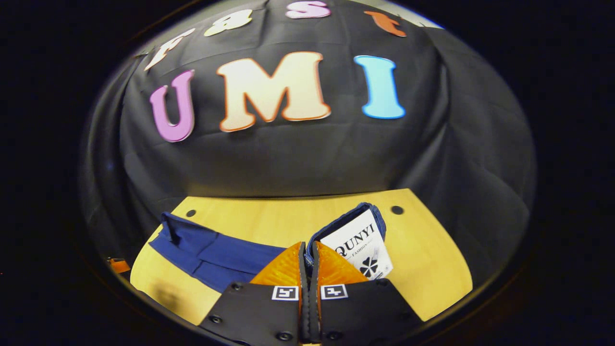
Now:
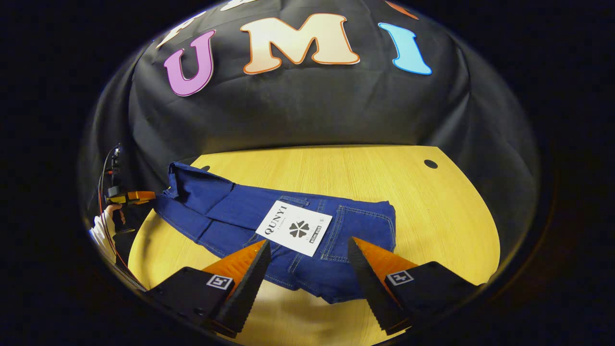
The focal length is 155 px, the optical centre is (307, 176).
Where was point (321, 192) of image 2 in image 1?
[290, 244]
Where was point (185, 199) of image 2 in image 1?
[178, 242]
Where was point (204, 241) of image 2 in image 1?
[197, 276]
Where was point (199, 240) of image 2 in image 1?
[193, 274]
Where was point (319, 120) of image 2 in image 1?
[291, 174]
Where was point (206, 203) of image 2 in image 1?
[196, 246]
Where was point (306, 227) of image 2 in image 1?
hidden
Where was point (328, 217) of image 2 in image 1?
hidden
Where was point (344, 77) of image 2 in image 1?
[314, 133]
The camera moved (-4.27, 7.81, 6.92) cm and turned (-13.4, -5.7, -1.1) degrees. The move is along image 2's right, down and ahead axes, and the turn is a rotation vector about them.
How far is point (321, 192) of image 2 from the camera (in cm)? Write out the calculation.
In image 1: (290, 244)
Lens distortion: too large to triangulate
Depth ≈ 38.6 cm
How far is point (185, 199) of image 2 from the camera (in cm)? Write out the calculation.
In image 1: (178, 242)
Lens distortion: too large to triangulate
Depth ≈ 35.2 cm
